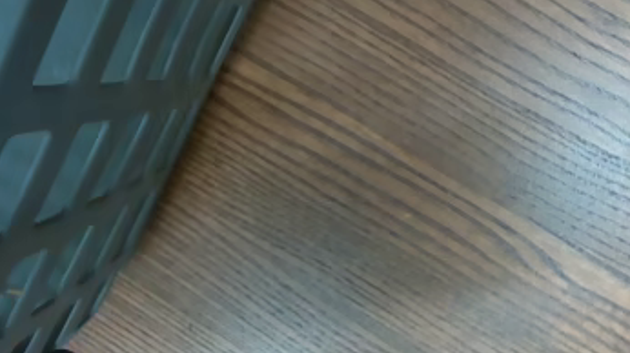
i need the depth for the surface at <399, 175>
It's about 247 millimetres away.

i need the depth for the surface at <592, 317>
It's about 236 millimetres away.

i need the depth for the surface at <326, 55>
It's about 248 millimetres away.

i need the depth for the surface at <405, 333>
It's about 255 millimetres away.

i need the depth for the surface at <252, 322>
It's about 270 millimetres away.

